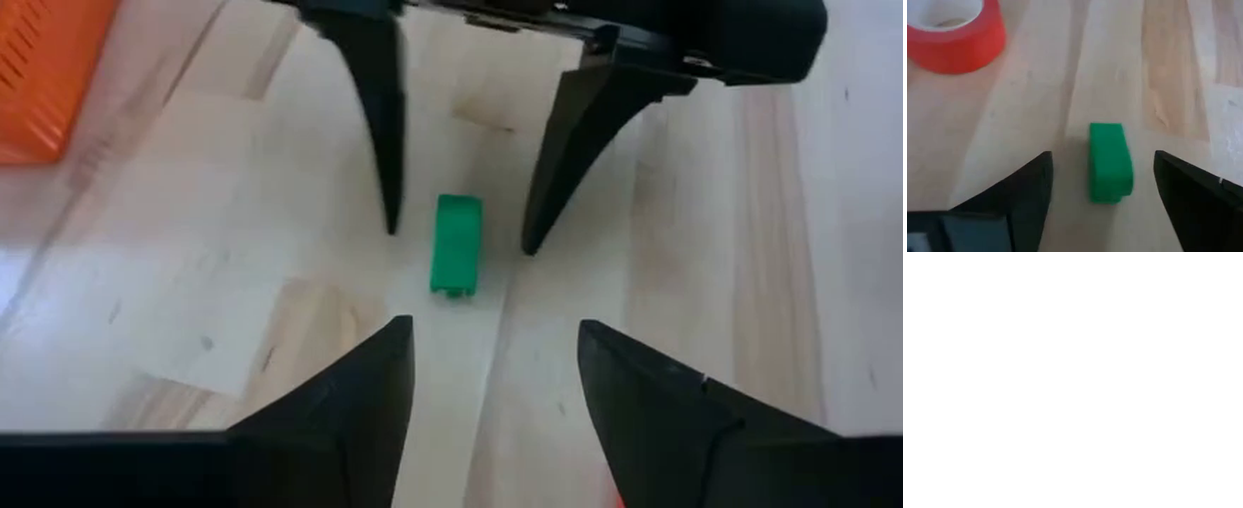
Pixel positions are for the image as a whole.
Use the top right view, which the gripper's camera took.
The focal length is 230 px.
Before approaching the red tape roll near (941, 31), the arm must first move 8.5 centimeters left and 6.0 centimeters up.
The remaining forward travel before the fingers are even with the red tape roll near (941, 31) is 3.0 centimeters.
